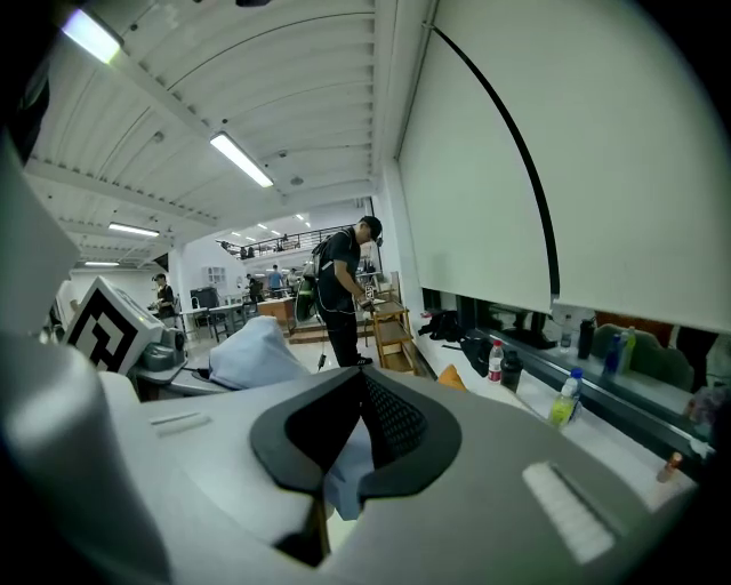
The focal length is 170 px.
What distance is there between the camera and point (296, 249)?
14.717 feet

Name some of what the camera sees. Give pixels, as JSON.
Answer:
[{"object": "cloth", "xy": [346, 479]}]

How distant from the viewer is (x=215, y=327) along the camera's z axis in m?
3.391

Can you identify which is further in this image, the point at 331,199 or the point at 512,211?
the point at 331,199

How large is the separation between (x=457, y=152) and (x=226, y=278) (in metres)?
6.321

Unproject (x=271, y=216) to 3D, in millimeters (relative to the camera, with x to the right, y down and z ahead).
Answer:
(-2076, -1665, 3482)

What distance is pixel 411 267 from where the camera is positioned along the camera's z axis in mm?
2205

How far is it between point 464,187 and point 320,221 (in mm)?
4255

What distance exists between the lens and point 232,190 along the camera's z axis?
99.81 inches

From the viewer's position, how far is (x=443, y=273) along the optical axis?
1.407 m

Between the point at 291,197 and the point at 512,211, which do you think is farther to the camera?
the point at 291,197

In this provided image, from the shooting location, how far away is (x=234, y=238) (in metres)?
4.441

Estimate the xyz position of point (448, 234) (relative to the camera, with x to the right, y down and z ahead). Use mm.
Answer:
(656, -423, 1214)

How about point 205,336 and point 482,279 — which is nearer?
point 482,279

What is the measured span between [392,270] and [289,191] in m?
2.643

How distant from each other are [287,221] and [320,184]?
1.718 m

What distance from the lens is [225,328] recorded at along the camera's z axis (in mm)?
3497

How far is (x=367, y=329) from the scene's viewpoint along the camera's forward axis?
291.2 cm
